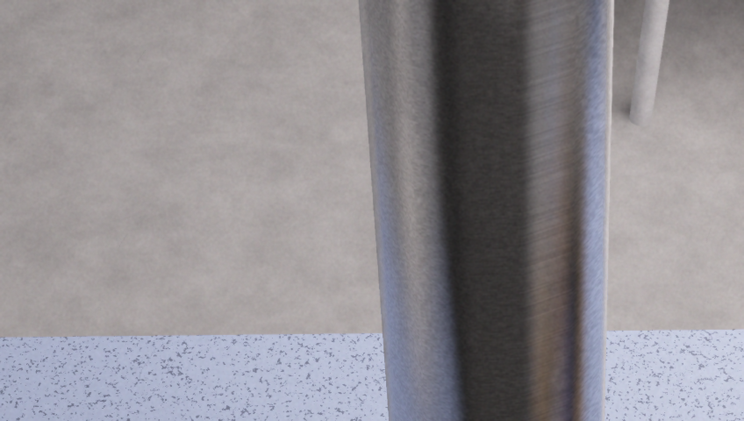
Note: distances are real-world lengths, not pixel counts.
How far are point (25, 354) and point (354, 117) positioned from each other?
4.269 ft

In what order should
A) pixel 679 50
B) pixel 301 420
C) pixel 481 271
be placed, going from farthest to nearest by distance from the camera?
pixel 679 50, pixel 301 420, pixel 481 271

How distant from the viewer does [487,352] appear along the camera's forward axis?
1.746 ft

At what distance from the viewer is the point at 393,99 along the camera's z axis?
1.624ft

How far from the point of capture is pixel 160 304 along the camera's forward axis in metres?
2.153

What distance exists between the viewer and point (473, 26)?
1.533 feet

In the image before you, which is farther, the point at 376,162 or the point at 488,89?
the point at 376,162

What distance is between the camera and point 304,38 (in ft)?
8.228

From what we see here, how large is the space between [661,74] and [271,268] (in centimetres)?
60.9

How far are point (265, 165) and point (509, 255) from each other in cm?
182.4

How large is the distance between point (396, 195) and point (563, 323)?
62mm

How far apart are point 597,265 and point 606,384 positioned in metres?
0.585

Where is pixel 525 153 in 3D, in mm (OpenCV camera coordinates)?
(40, -15, 491)

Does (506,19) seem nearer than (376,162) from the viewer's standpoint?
Yes

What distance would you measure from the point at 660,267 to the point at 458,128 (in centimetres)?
174.9

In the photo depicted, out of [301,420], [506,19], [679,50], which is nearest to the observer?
[506,19]

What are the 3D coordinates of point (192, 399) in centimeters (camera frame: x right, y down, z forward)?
(-10.3, 10.9, 109.6)

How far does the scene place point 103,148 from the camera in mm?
2345

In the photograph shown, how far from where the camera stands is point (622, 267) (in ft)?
7.232

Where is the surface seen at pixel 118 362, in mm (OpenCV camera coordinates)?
(-148, 89, 1116)

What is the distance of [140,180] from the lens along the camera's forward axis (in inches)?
90.69

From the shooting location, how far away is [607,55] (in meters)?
0.498
